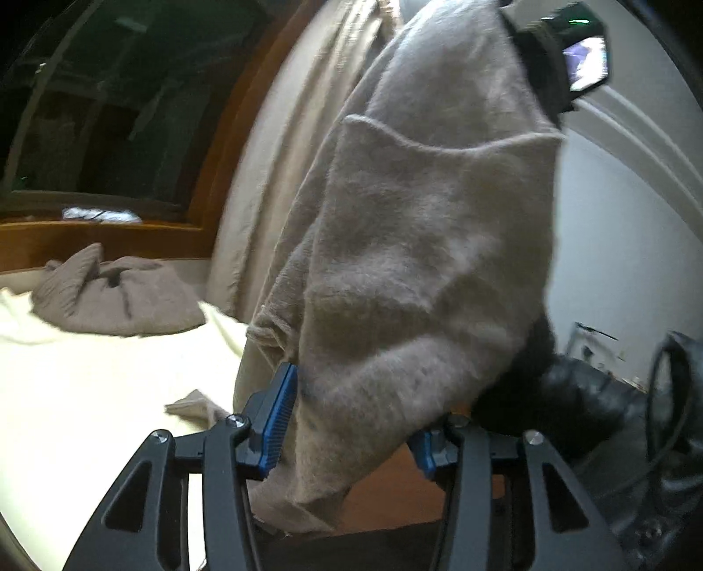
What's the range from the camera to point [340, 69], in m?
0.798 m

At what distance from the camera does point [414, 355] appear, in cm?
9.4 cm

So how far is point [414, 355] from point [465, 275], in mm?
34 mm

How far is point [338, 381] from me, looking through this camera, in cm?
10.6 cm

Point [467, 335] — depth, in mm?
90 mm

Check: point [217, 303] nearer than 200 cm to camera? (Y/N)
Y

